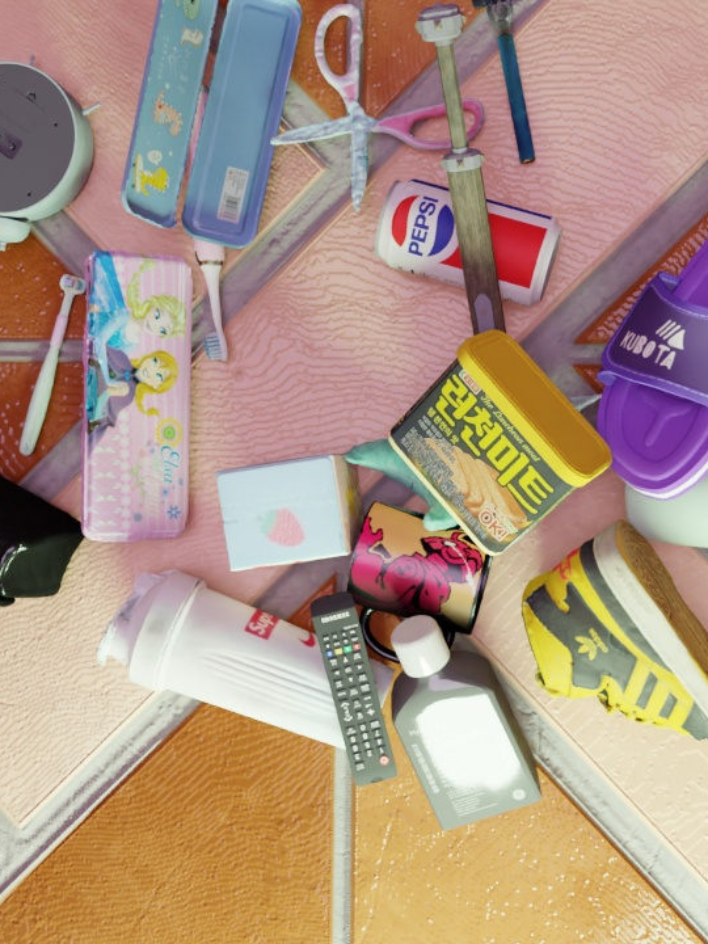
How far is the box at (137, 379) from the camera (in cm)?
98.2
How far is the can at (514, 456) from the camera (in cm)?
87.7
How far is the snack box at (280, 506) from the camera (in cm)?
93.6
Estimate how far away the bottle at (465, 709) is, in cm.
91.1
